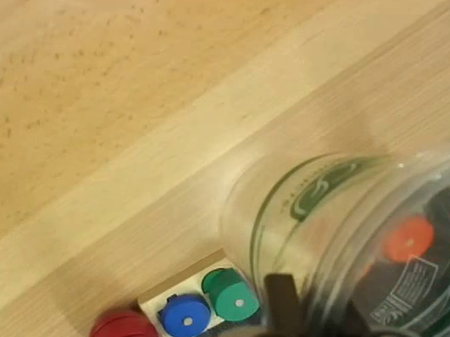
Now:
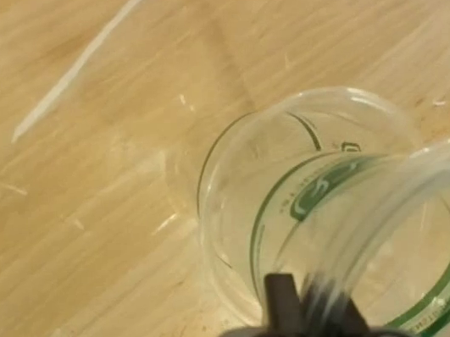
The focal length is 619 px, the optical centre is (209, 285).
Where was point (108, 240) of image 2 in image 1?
out of view
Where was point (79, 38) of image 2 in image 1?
out of view
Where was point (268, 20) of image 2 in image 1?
out of view
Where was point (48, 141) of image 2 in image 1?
out of view
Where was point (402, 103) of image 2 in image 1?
out of view
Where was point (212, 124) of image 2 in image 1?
out of view
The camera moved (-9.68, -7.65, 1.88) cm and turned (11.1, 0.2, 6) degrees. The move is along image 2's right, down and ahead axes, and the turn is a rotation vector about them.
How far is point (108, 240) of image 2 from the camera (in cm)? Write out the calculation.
In image 1: out of view, so can't triangulate
Estimated depth ≈ 32.0 cm
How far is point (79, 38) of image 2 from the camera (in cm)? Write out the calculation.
In image 1: out of view, so can't triangulate
Estimated depth ≈ 28.0 cm
